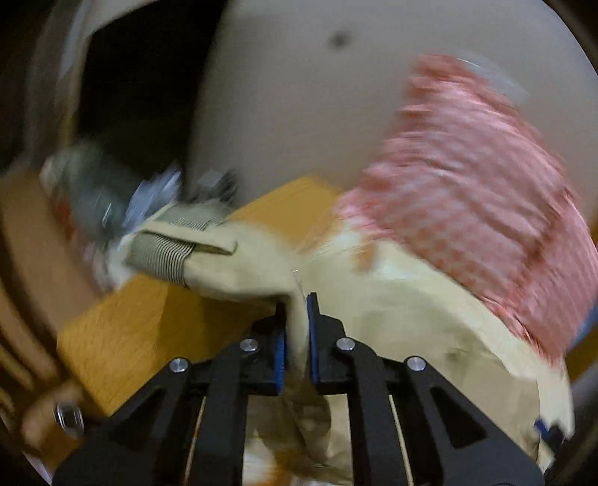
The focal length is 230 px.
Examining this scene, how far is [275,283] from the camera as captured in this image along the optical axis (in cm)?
8.6

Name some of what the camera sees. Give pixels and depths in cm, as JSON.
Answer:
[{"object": "pants", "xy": [239, 262], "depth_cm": 8.9}, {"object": "striped inner waistband", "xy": [165, 254], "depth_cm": 8.4}, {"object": "orange bedspread", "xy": [142, 329], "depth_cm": 15.5}]

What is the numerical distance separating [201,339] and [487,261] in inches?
20.44

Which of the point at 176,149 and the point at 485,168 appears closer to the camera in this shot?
the point at 485,168

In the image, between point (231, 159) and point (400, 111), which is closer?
point (400, 111)

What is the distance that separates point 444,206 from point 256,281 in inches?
16.60

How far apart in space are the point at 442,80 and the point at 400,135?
0.181 metres

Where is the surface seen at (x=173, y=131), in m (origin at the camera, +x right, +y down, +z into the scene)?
(-0.344, -0.315, 0.508)

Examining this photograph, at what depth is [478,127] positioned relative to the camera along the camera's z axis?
0.310m

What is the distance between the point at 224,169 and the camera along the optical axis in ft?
2.285

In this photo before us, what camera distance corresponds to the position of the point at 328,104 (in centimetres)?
49.2

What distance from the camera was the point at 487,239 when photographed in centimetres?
35.1

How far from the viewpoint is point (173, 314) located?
18.0 cm

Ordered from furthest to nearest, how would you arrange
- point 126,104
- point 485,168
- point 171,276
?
point 126,104, point 485,168, point 171,276

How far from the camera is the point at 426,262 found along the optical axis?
1.366ft

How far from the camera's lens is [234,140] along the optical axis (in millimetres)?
632

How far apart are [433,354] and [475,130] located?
424mm

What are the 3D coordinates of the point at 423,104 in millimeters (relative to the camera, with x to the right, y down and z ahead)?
(275, -308, 377)
